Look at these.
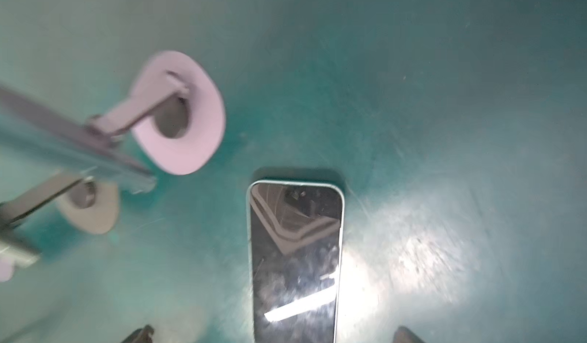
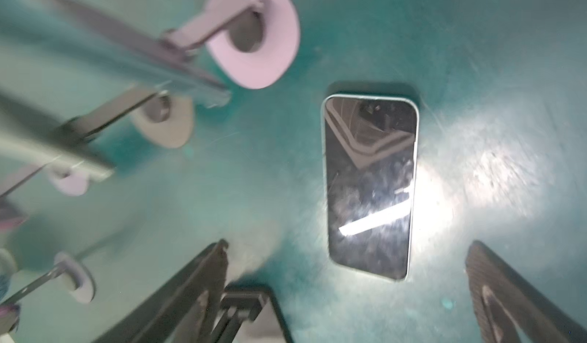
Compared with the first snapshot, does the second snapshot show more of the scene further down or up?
down
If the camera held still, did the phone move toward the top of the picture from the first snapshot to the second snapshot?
yes
